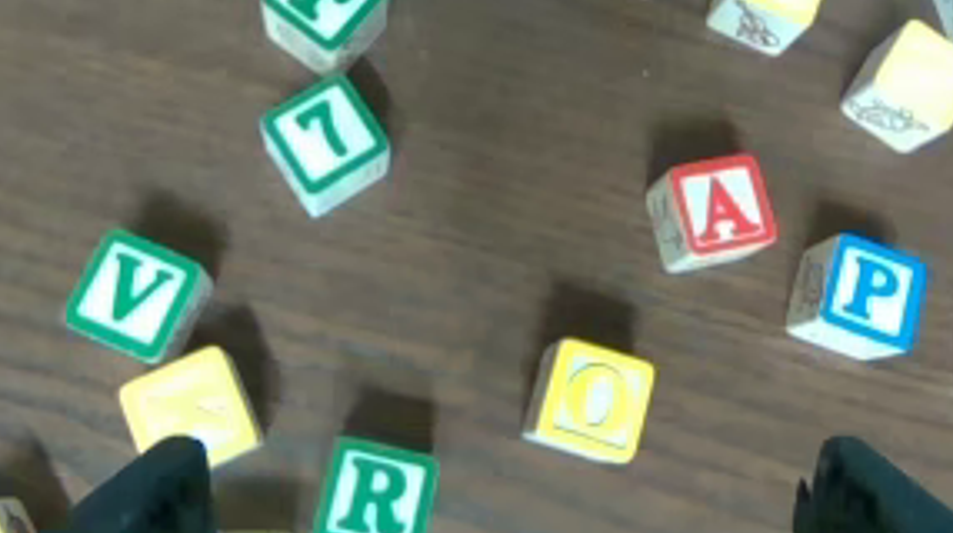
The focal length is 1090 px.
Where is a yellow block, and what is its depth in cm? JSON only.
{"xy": [184, 401], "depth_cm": 30.1}
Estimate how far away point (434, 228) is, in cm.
35.6
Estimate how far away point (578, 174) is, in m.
0.37
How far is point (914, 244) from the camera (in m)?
0.38
